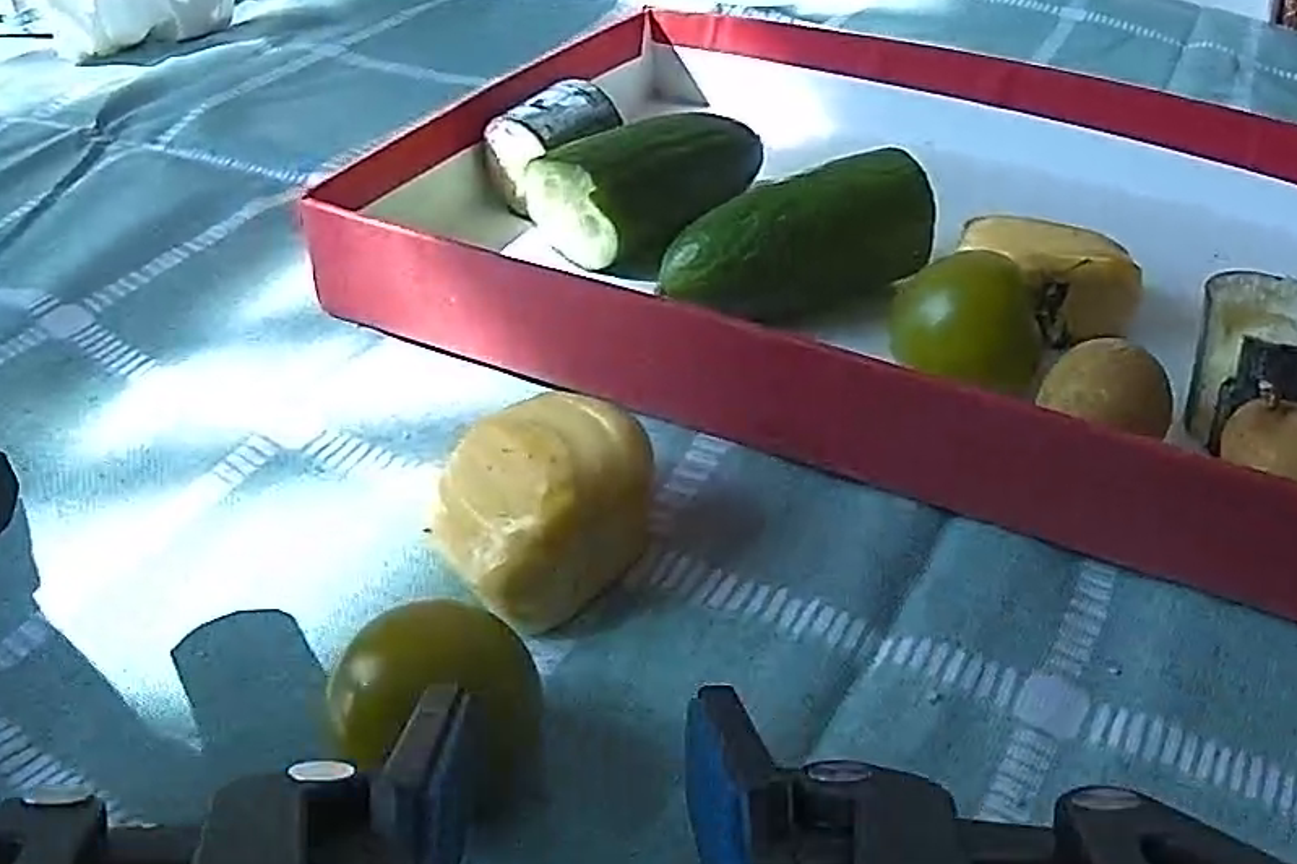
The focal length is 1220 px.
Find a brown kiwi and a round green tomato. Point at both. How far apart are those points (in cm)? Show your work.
Brown kiwi: at (1281, 437), depth ≈ 21.6 cm
Round green tomato: at (965, 314), depth ≈ 25.3 cm
Offset across the image ≈ 6.4 cm
Depth offset = 25.3 − 21.6 = 3.7 cm
Distance = √(offset across the image² + depth offset²) = √(6.4² + 3.7²) = 7.4 cm
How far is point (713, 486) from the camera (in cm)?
25.7
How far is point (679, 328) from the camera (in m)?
0.254
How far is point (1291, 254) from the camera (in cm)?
31.8
